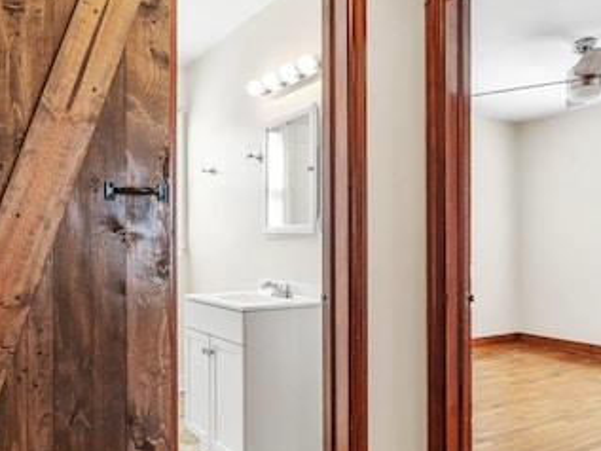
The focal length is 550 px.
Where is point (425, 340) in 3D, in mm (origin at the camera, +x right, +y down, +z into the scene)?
(454, 433, 2130)

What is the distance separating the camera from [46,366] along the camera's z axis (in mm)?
1268

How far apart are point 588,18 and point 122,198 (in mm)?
3470

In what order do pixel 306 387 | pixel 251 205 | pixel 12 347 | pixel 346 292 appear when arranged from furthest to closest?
1. pixel 251 205
2. pixel 306 387
3. pixel 346 292
4. pixel 12 347

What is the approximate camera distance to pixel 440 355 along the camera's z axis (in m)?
2.10

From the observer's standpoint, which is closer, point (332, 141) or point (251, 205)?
point (332, 141)

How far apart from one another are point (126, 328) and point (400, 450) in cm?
119

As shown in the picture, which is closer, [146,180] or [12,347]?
[12,347]

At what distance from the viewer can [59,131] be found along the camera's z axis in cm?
129

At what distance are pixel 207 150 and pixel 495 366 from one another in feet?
11.1

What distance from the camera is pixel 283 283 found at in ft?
10.2

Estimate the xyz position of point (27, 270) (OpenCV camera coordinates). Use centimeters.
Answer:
(-66, 11, 124)

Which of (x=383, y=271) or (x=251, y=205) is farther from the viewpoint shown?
(x=251, y=205)

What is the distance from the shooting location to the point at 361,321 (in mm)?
1925

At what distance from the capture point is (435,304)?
6.93 feet

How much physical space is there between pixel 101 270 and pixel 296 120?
1977 mm

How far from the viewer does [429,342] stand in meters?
2.13

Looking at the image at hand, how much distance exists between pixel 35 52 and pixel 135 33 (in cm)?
27

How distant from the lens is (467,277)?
2187 mm

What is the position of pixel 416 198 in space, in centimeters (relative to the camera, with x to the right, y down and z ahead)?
(41, -10, 212)

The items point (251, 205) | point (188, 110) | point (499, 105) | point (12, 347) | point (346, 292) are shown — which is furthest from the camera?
point (499, 105)

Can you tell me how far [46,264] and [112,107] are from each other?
1.45 feet

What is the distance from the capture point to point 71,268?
1.31 m
